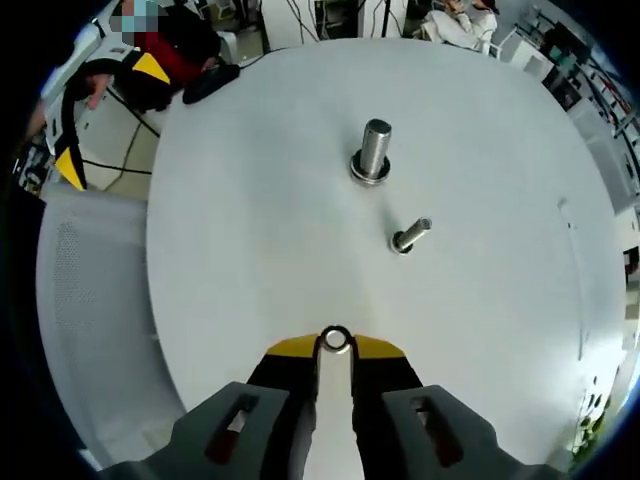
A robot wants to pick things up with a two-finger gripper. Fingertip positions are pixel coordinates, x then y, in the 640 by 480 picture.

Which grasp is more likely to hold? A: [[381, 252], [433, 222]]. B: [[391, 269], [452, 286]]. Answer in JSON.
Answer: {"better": "A", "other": "misses"}

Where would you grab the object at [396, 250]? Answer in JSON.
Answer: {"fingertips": [[375, 229], [438, 244]]}

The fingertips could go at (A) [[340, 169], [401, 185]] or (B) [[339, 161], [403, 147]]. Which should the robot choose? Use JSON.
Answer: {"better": "B", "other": "slips"}

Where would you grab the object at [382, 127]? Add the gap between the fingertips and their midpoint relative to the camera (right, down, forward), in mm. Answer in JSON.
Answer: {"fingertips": [[347, 147], [397, 159]], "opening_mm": 41, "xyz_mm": [35, -72, 155]}

